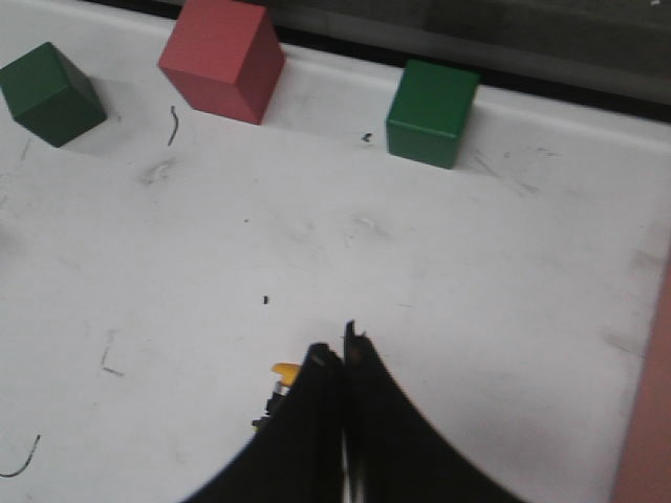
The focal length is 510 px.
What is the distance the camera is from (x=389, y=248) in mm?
361

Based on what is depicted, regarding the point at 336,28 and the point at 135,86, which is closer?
the point at 336,28

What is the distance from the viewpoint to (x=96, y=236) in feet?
1.29

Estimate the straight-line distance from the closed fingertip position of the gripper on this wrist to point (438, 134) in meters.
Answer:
0.24

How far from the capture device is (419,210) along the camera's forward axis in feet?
1.20

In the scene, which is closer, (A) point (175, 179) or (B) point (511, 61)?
(B) point (511, 61)

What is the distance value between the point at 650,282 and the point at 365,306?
18.2cm

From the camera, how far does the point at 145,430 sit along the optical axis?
0.35 metres

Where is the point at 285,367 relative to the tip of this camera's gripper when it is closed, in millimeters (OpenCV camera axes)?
(-33, 50, 215)

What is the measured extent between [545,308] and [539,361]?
0.111 feet

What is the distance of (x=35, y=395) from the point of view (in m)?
0.37

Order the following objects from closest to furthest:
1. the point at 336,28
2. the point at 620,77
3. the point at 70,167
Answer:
1. the point at 620,77
2. the point at 336,28
3. the point at 70,167

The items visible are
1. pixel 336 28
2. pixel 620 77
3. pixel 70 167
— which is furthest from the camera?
pixel 70 167

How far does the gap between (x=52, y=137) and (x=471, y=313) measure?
341 millimetres

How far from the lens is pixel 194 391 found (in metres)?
0.35

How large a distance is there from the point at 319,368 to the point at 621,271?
30.5cm

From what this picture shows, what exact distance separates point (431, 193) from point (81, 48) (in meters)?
0.32

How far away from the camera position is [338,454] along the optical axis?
0.322 ft

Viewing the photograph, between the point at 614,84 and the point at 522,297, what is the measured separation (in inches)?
6.04

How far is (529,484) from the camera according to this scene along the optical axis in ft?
1.03

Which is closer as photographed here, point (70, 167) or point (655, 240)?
point (655, 240)

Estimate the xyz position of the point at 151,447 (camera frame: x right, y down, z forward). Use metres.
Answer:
(-0.120, 0.139, 0.346)

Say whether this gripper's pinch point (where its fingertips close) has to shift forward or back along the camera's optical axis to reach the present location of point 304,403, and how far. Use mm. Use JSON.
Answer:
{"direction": "back", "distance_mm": 31}

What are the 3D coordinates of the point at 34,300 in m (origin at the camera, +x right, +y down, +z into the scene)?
(-0.221, 0.045, 0.386)

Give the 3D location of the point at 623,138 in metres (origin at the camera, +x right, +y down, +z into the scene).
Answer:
(0.200, -0.069, 0.357)

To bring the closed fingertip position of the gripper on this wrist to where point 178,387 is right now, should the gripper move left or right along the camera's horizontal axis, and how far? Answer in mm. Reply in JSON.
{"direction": "left", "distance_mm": 108}

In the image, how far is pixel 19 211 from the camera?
0.41 metres
